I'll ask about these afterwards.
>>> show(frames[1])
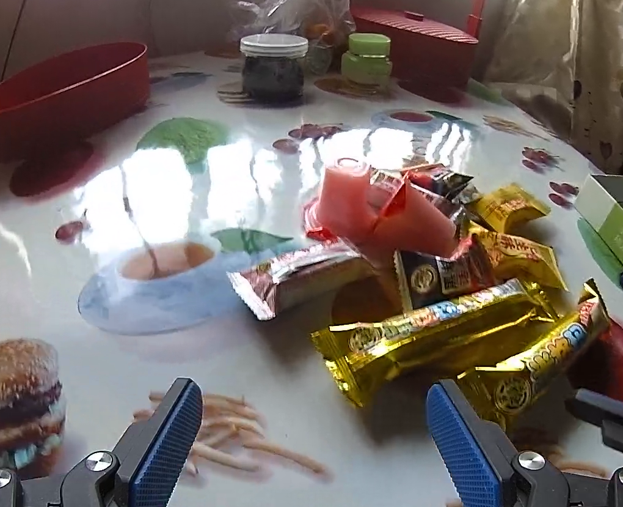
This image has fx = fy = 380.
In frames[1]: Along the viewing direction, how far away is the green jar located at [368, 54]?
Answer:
approximately 385 mm
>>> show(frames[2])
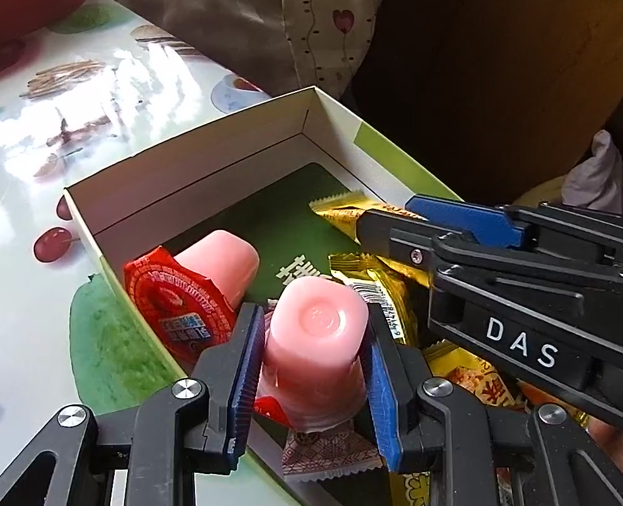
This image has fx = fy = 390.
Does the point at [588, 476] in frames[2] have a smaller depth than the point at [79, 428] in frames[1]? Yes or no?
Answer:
yes
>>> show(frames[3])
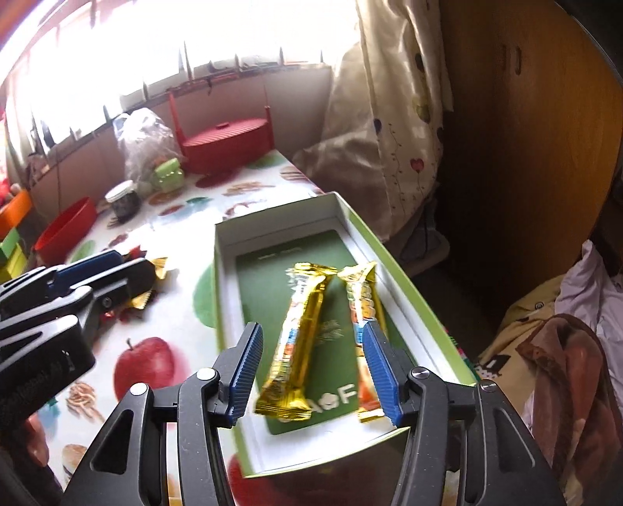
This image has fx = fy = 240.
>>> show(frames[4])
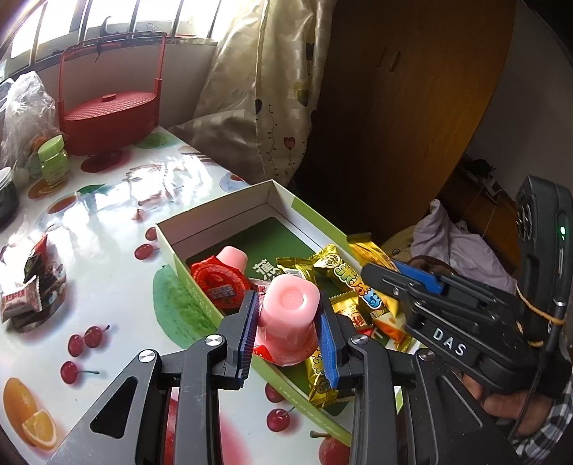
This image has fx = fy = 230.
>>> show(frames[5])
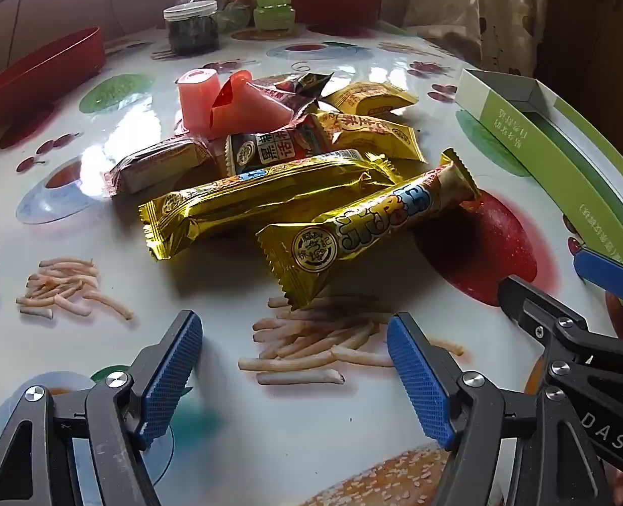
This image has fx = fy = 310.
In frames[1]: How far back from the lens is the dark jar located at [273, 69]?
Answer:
approximately 347 mm
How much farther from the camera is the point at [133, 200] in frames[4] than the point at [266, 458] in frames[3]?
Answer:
107 mm
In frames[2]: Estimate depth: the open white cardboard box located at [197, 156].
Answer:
approximately 175 mm
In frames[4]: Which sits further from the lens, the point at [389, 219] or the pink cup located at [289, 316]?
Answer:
the point at [389, 219]
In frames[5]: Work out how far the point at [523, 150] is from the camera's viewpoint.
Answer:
approximately 197 mm
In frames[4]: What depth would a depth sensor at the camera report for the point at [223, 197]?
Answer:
approximately 219 mm
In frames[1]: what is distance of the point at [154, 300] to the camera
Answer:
approximately 177 mm
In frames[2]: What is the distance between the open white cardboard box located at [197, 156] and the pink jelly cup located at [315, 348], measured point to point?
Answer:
approximately 119 mm
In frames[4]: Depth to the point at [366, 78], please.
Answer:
approximately 650 mm
